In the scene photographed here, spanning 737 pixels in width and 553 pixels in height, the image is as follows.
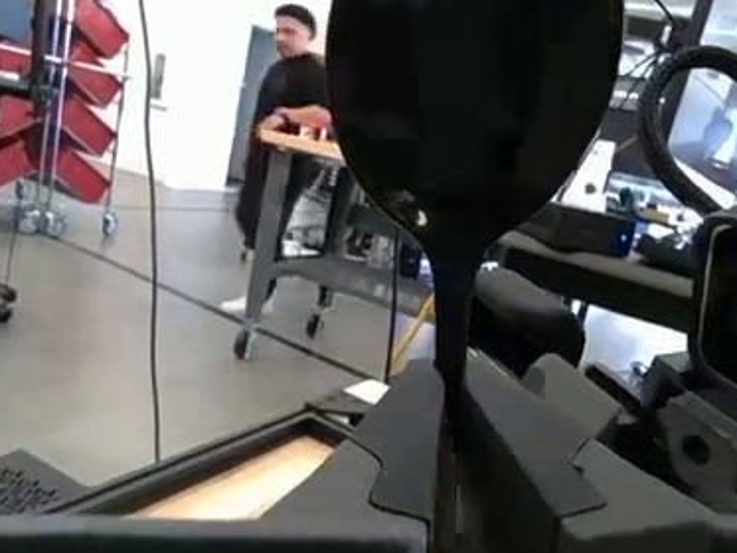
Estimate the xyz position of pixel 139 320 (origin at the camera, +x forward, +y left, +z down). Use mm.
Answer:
(3061, 1079, 210)

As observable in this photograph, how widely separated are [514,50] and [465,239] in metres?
0.027

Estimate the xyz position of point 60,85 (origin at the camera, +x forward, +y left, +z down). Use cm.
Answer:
(372.0, 176.5, -109.4)

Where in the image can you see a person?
[285, 115]

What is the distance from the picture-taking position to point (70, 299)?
312.8 cm

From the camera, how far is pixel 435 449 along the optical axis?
0.071 meters

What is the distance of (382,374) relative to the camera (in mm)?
3054

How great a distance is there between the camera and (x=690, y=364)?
165 millimetres

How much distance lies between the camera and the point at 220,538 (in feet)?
0.114

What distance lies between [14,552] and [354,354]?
3.188 m

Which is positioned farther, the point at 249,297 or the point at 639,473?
the point at 249,297

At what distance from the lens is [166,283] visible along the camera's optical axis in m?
3.598

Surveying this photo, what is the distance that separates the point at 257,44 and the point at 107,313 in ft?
10.200

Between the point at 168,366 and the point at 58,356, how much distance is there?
0.413 metres

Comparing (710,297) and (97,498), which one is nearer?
(710,297)

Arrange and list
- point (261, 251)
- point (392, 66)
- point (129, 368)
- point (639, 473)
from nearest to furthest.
point (639, 473) < point (392, 66) < point (129, 368) < point (261, 251)

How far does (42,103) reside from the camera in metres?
2.722

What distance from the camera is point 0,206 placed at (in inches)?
153.13
